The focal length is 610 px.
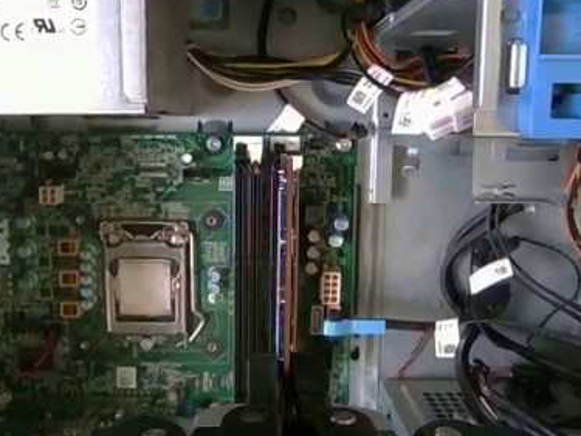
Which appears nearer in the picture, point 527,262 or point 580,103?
point 580,103

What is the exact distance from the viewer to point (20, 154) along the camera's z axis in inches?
13.21

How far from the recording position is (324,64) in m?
0.339

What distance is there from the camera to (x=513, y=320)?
0.383m

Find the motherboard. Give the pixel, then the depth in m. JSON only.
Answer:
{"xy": [53, 218], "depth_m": 0.342}

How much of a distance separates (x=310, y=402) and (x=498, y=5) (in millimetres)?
134

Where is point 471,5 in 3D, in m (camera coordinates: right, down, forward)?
(0.062, -0.073, 0.216)

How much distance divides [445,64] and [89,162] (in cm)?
20.3

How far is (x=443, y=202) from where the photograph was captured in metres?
0.372

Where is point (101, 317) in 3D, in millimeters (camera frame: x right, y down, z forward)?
(-112, 58, 353)

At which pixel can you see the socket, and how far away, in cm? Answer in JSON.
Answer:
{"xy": [147, 286], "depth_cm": 34.7}

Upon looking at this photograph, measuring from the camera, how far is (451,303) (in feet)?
1.219

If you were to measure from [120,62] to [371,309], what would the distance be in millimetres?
237

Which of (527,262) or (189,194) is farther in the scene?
(527,262)

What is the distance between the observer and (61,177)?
0.337 m

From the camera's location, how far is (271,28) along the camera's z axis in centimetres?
34.3

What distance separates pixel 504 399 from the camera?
12.45 inches

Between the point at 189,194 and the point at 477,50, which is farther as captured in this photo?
the point at 189,194

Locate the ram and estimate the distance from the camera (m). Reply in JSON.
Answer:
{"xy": [287, 250], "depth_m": 0.347}

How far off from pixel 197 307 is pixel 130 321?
3.9cm
